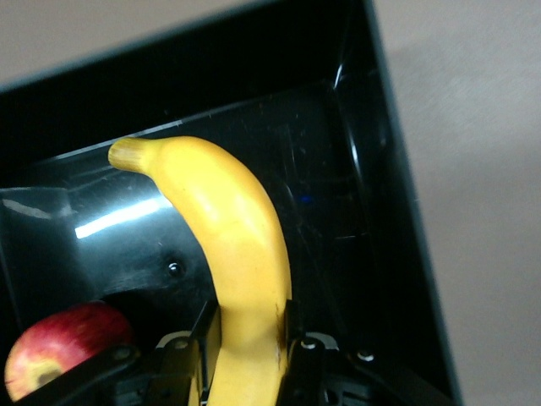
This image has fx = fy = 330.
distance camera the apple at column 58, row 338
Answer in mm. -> 201 millimeters
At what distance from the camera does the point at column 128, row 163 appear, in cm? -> 17.1 centimeters
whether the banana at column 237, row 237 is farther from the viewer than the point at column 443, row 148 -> nope
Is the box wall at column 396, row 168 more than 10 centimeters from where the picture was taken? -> yep
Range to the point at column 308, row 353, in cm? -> 11.3 centimeters
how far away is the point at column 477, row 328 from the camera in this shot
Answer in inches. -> 8.9 inches
